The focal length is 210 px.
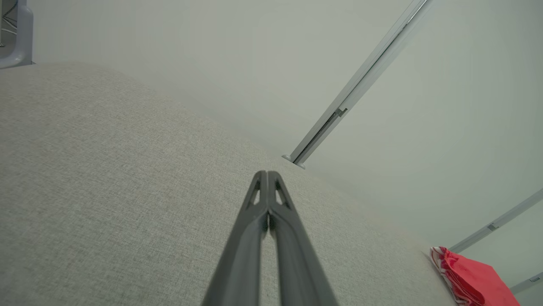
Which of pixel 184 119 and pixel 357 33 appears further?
pixel 357 33

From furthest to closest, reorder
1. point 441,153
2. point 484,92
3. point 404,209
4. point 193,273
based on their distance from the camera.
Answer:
point 404,209, point 441,153, point 484,92, point 193,273

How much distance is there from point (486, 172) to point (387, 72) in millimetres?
629

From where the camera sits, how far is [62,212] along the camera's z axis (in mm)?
149

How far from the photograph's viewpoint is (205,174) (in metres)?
0.26

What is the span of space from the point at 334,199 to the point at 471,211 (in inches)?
36.95

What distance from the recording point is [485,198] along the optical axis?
871 millimetres

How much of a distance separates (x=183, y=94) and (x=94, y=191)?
0.59 metres

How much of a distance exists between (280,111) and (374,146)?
374mm

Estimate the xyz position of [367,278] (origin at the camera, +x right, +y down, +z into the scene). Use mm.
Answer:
(135, 160, 284)

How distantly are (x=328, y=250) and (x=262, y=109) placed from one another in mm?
534

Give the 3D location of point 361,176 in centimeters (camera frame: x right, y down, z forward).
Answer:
(36.9, 5.3, 83.7)

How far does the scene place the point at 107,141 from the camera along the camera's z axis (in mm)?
219

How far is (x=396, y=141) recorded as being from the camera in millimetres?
754

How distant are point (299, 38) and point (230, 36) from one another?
0.663ft

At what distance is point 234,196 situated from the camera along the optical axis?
0.851 feet

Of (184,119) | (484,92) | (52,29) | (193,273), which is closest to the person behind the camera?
(193,273)

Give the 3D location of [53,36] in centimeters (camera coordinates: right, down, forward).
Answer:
(-66.4, -39.0, 59.0)

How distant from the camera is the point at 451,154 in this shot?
0.77 metres

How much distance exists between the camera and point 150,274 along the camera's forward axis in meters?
0.15

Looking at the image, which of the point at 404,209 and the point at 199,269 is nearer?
the point at 199,269

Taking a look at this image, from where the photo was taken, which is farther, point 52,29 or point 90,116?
point 52,29

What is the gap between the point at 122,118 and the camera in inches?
10.28
